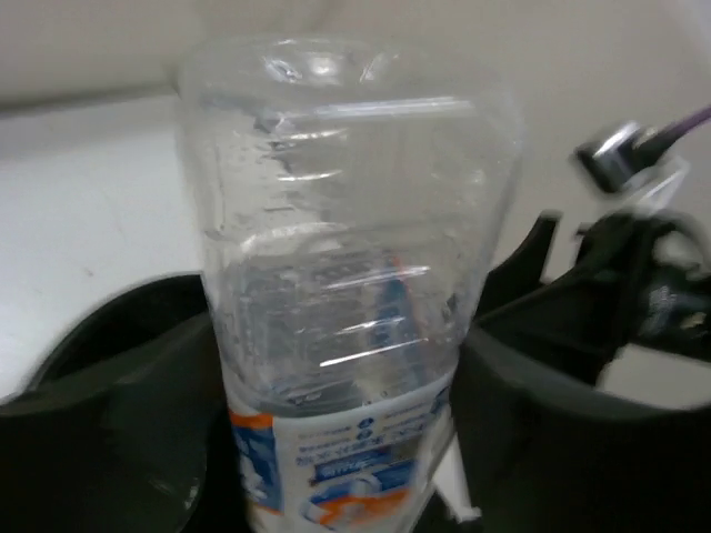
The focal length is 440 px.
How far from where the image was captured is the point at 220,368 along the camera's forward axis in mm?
137

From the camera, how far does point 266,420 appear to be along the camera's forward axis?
0.106 metres

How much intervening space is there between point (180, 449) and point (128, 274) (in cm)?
48.8

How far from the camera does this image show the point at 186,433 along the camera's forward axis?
11.3 centimetres

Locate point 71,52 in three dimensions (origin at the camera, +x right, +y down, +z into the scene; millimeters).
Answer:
(-319, -253, 499)

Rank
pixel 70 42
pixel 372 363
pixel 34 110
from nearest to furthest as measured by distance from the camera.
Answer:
1. pixel 372 363
2. pixel 70 42
3. pixel 34 110

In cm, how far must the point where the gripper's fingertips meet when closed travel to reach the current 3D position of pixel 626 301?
16.3

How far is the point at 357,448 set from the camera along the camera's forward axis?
0.382ft

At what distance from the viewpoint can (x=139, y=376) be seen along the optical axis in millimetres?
88

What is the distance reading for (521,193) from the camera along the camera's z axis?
0.645m

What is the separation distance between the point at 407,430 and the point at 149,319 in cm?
21.7

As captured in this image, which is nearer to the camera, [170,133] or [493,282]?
[493,282]

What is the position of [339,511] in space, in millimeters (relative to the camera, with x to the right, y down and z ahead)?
(-2, 71, 128)

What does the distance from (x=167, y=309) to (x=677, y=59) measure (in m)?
0.580

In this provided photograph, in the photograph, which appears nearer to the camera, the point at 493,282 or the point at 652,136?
the point at 652,136

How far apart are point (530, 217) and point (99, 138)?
618mm

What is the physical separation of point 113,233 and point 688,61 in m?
0.696

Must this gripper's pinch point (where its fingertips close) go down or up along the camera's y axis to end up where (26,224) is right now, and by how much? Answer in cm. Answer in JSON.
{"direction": "up", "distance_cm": 6.9}

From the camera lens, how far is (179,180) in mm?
636

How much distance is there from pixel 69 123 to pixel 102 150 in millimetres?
50

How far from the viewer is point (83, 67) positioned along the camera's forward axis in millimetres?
534

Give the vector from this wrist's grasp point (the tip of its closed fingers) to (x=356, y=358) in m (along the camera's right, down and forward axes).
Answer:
(0.008, 0.007, -0.032)

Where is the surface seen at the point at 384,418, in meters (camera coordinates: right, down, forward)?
(0.010, 0.039, 0.115)

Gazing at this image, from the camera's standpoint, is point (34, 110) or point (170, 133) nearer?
point (34, 110)

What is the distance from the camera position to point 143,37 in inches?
21.60

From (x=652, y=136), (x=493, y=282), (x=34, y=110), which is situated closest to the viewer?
(x=652, y=136)

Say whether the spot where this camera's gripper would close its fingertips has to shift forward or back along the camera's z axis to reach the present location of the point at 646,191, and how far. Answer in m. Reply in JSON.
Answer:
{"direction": "forward", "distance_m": 0.118}
